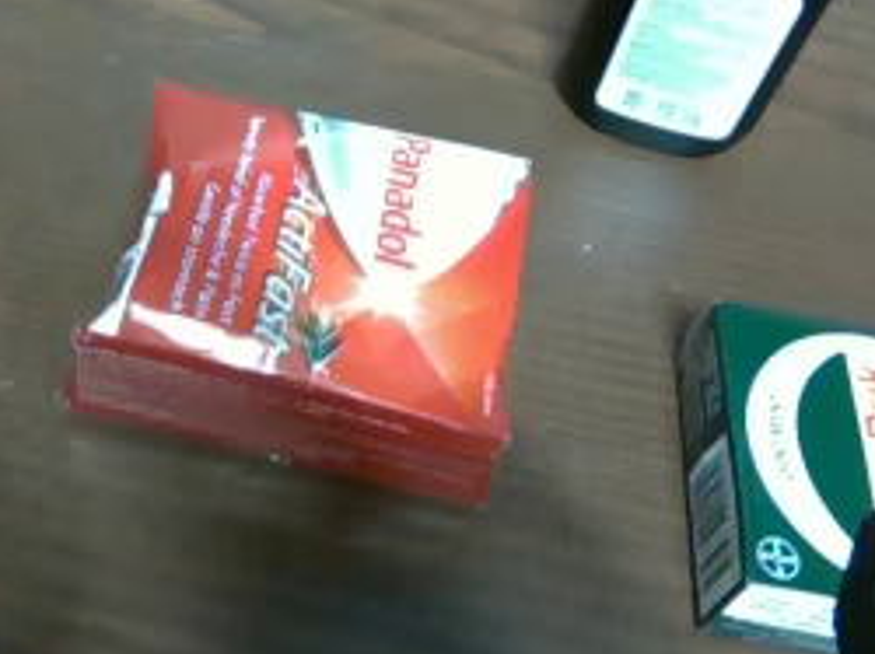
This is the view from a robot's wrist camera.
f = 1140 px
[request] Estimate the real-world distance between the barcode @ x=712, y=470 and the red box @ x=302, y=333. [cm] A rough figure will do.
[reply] 9 centimeters
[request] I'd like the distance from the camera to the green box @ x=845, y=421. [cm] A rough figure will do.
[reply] 22 centimeters
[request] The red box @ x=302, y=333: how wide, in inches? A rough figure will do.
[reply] 3 inches
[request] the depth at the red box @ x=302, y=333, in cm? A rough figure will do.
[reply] 22 centimeters
